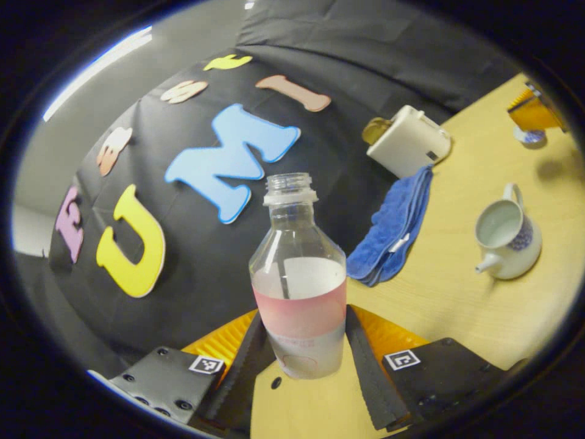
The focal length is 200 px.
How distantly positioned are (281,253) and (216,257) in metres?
0.41

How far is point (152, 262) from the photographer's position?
427 mm

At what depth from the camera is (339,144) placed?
449mm

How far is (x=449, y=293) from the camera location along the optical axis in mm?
140

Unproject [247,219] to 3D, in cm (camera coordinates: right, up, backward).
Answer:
(-11.1, 0.1, -46.8)

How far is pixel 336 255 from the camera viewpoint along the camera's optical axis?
103mm

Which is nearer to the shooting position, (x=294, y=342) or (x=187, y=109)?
(x=294, y=342)

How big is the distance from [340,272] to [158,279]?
54.0 cm

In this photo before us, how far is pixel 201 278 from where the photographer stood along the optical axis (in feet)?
1.45

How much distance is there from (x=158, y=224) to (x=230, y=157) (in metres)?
0.28

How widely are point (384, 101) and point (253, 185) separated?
428 millimetres

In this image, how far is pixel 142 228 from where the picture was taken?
438 mm

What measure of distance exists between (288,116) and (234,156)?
0.574ft

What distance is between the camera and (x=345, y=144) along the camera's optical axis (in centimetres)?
44.8

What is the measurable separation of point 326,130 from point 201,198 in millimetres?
372

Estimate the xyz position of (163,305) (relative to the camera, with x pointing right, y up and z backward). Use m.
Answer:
(-0.376, -0.278, -0.421)

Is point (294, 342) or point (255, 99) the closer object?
point (294, 342)

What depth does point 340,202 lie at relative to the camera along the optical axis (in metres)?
0.47

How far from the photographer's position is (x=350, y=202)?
0.47m

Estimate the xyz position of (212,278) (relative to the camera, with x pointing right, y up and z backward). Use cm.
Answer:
(-20.4, -17.0, -44.3)
